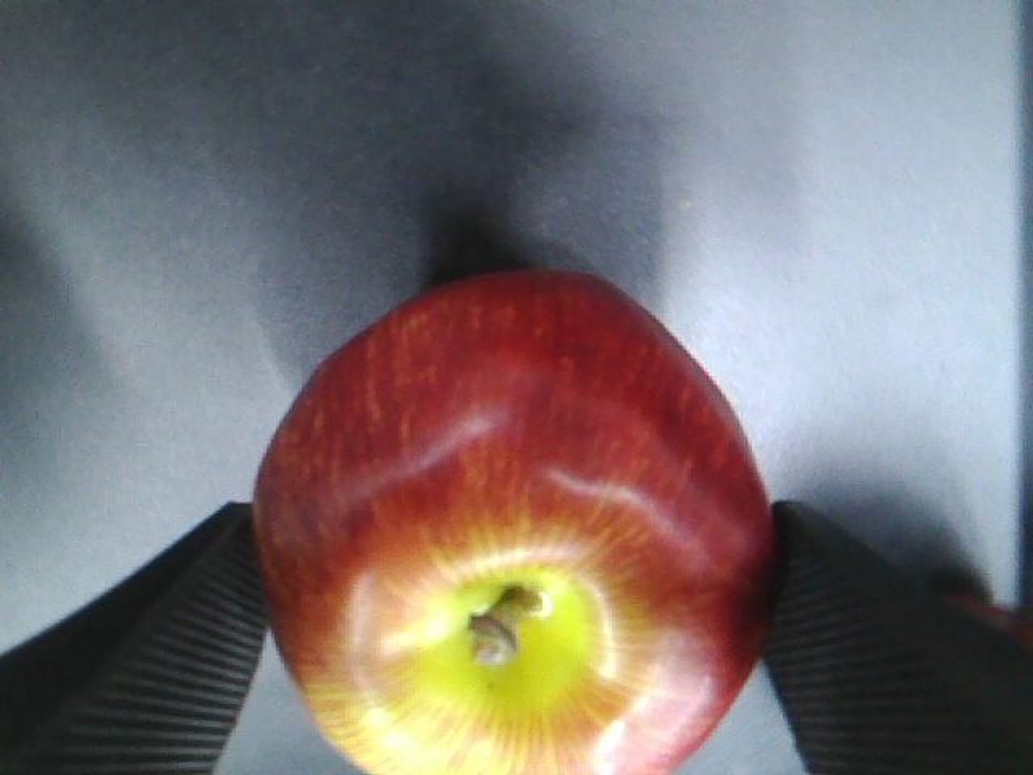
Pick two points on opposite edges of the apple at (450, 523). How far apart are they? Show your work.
Actual size ≈ 6.5 cm
Endpoints: (255, 523), (772, 523)
Size in pixels = 772 − 255 = 517 px
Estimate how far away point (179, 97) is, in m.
0.142
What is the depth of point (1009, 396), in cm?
17.0
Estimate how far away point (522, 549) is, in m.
0.089
